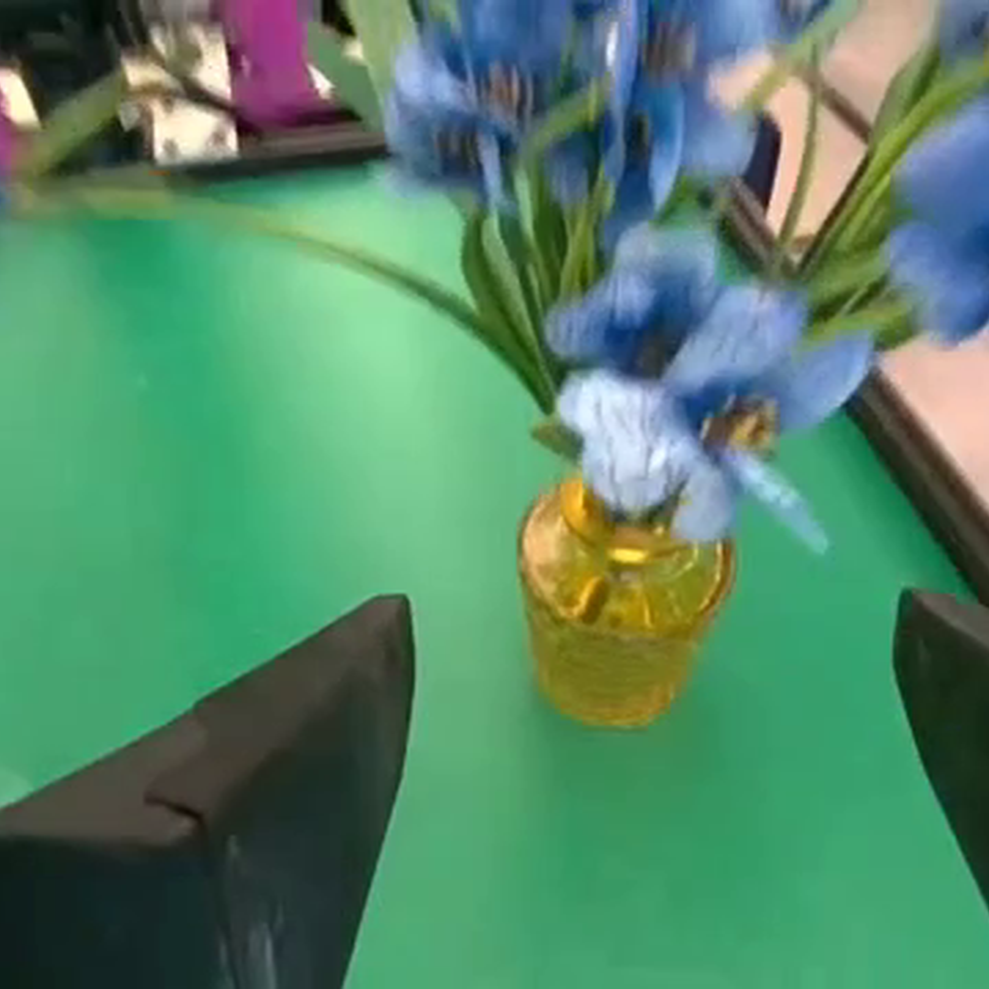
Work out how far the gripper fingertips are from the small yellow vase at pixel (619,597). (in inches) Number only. 6.8
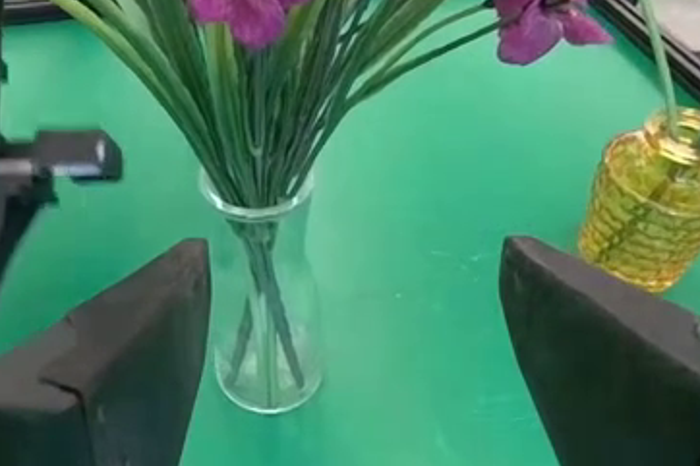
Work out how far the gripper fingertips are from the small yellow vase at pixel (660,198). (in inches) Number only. 11.3
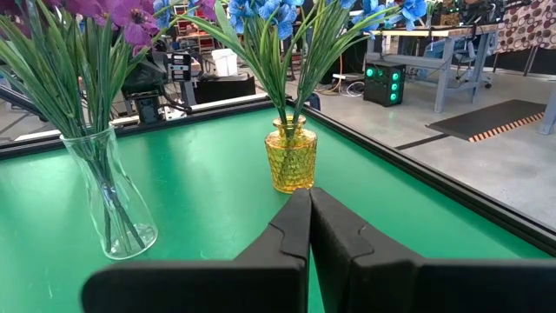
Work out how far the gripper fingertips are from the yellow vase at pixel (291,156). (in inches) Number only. 10.6
